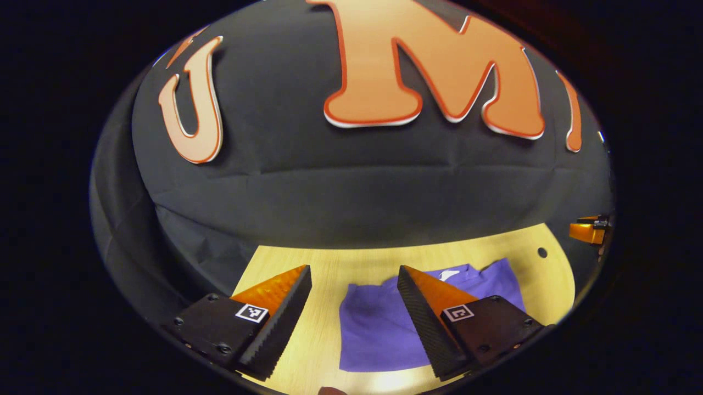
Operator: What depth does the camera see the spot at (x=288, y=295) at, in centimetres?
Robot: about 9.3 cm
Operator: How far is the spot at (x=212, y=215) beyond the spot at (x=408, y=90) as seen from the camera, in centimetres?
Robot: about 16.6 cm
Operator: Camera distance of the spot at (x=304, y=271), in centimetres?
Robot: about 13.4 cm
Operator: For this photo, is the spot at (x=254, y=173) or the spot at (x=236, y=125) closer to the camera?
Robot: the spot at (x=236, y=125)
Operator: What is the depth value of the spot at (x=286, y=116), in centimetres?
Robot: about 23.3 cm
